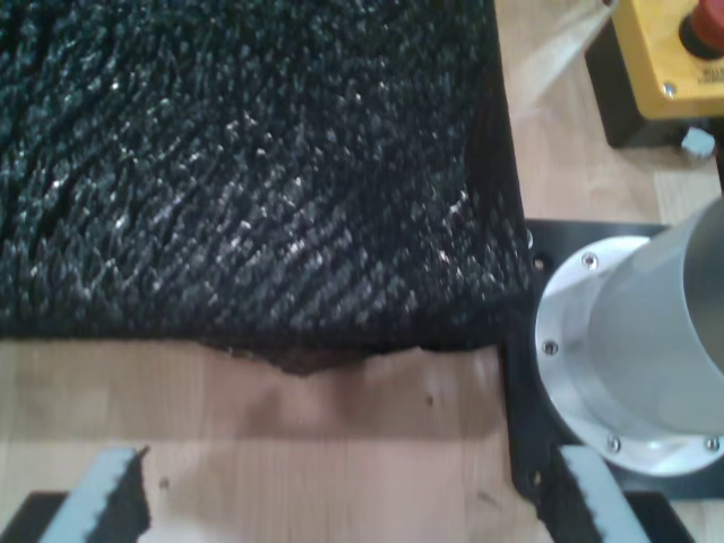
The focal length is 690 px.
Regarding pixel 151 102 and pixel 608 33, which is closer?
pixel 151 102

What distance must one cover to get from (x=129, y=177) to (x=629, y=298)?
21.8 cm

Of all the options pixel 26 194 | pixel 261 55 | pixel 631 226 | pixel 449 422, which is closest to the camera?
pixel 26 194

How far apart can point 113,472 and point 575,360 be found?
272 mm

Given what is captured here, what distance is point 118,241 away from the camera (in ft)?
0.836

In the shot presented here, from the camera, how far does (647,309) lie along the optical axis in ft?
0.939

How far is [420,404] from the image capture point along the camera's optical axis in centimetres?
34.7

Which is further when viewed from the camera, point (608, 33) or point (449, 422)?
point (608, 33)

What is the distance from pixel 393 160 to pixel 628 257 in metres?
0.138

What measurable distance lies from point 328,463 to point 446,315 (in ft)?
0.365

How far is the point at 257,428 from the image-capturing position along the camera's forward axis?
332mm

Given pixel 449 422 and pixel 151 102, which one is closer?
pixel 151 102

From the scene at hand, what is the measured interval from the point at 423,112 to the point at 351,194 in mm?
51

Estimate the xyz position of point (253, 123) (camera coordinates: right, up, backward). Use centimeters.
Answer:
(-4.4, 6.2, -27.9)

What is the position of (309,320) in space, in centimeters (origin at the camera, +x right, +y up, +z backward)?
(-2.0, -1.6, -25.7)

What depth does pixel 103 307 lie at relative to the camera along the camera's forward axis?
0.813ft

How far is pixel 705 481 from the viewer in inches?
13.17

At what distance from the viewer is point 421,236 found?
0.275 m

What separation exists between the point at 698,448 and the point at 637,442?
37 millimetres

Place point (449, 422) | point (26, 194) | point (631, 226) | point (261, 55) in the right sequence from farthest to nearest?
point (631, 226) → point (449, 422) → point (261, 55) → point (26, 194)

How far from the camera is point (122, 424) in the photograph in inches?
12.70

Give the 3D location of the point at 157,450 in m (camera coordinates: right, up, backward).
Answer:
(-0.095, -0.081, -0.322)

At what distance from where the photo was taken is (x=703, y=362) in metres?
0.248
